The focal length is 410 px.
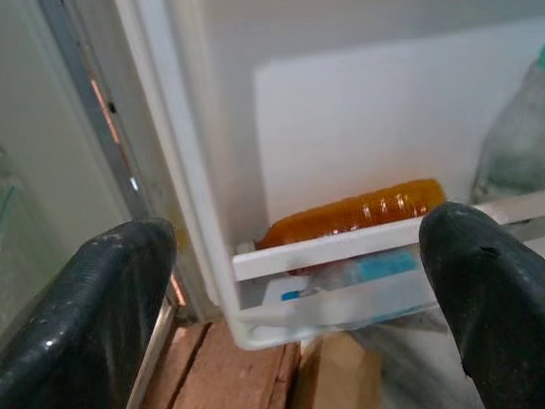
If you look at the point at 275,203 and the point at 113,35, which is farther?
the point at 275,203

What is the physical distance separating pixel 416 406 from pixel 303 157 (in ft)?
1.544

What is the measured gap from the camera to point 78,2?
244 millimetres

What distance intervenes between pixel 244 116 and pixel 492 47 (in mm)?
204

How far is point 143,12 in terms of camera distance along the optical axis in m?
0.191

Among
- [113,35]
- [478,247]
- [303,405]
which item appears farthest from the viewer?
[303,405]

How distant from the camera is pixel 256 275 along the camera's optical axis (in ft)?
1.040

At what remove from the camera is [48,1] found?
0.253m

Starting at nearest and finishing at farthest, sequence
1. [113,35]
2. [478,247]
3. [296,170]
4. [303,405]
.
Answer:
1. [478,247]
2. [113,35]
3. [296,170]
4. [303,405]

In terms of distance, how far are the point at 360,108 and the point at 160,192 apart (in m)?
0.181

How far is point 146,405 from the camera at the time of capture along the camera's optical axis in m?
0.442

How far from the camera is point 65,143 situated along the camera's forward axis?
0.324 meters

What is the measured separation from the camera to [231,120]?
32.2 centimetres

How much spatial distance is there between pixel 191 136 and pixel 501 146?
30.7cm

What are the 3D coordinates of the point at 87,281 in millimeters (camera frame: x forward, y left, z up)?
(64, 29, -12)

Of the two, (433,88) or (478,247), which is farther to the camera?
(433,88)

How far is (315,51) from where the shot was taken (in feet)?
0.979

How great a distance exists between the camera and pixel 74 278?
0.064m

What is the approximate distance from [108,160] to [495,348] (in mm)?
317

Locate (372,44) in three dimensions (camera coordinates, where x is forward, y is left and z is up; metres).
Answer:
(0.302, -0.075, 0.119)

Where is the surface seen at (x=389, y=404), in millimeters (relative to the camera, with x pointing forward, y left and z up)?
(611, -180, -307)

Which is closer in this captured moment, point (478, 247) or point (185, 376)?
point (478, 247)
